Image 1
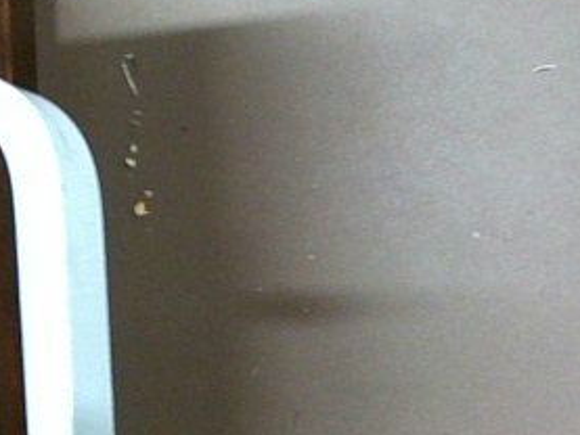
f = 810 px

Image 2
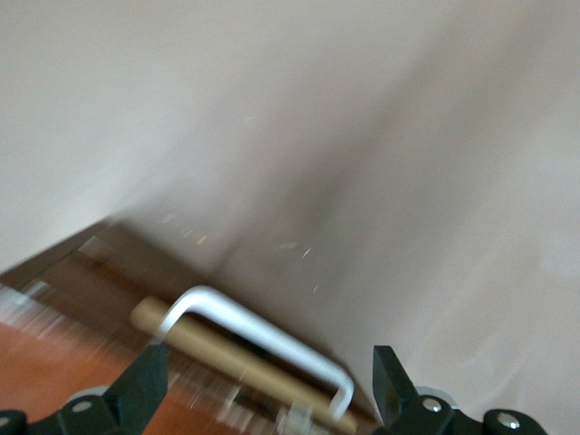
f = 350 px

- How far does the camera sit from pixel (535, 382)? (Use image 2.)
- approximately 54.8 centimetres
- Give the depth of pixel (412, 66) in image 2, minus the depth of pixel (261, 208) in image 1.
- 14.3 centimetres
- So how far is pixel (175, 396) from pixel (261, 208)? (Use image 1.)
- approximately 7.1 centimetres
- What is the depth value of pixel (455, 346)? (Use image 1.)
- approximately 25.4 centimetres
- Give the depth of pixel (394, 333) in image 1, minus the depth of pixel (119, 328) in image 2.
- 5.4 centimetres
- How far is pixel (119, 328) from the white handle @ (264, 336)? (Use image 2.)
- approximately 10.2 centimetres
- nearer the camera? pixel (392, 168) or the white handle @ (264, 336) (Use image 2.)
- the white handle @ (264, 336)
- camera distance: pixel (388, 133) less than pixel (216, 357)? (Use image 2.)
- no
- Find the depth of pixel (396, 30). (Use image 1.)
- approximately 26.8 centimetres
